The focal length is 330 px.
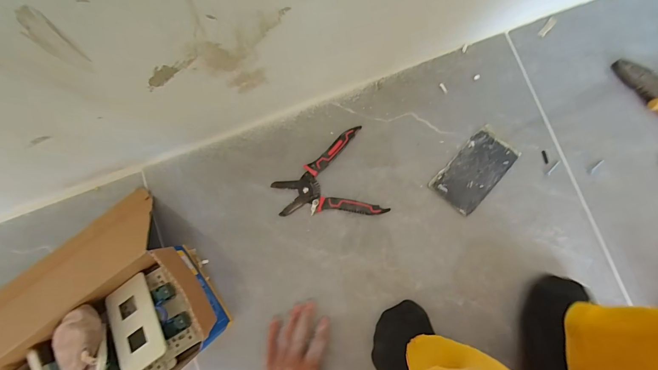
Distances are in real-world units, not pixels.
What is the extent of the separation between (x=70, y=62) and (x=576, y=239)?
0.612 m

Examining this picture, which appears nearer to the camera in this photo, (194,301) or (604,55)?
(194,301)

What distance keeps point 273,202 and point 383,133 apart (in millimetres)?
195

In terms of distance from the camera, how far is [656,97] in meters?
0.456

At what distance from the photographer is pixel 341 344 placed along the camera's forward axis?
1.482 ft

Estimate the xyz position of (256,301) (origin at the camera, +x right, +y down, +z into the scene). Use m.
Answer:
(-0.107, 0.172, 0.486)

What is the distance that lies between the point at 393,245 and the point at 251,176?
0.774 ft

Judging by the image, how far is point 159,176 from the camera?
1.703 ft

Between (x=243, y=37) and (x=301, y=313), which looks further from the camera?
(x=301, y=313)

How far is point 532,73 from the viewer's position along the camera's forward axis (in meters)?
0.490

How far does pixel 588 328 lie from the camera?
1.144 ft

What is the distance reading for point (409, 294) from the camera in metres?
0.468

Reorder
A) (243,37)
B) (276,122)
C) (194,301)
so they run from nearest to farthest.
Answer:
(243,37) < (194,301) < (276,122)

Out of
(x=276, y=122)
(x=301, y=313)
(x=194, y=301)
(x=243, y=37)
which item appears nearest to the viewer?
(x=243, y=37)

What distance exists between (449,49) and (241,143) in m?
0.346

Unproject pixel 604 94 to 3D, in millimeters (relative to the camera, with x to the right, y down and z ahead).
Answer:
(394, -129, 474)

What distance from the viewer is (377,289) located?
1.550ft

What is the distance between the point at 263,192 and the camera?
0.500 m

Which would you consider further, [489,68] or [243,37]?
[489,68]

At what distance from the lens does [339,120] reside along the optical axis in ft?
1.667

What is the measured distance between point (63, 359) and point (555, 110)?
75.9 cm

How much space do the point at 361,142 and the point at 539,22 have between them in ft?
1.052

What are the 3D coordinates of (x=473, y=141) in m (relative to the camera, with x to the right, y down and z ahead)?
(0.212, -0.064, 0.485)
